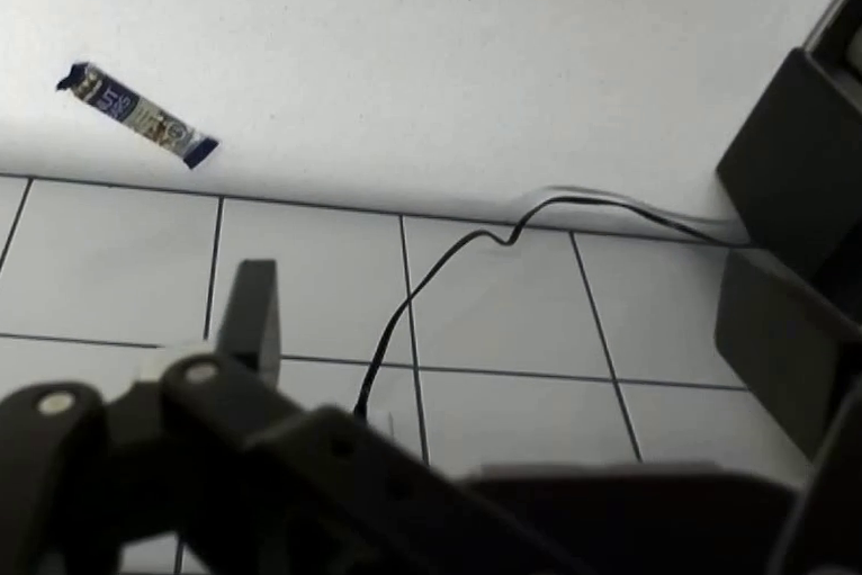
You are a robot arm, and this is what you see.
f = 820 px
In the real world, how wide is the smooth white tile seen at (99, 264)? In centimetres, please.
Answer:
I'd put it at 19.8 centimetres.
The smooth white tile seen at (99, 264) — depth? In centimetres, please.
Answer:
Depth: 80.9 centimetres.
